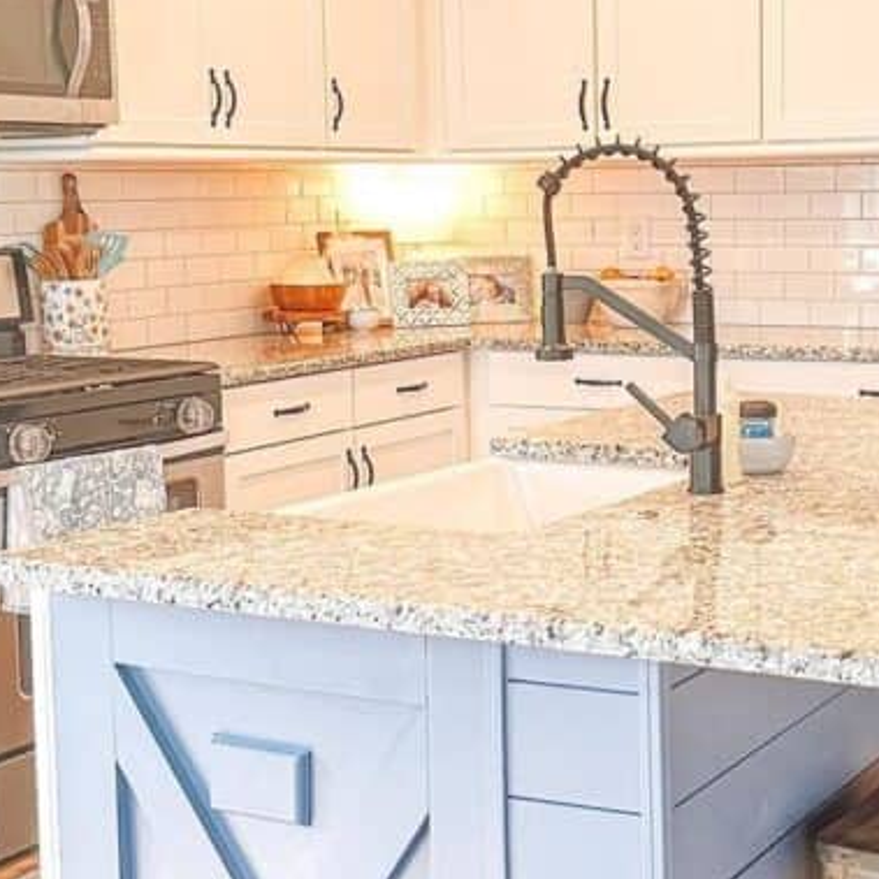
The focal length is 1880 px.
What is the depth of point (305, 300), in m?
5.19
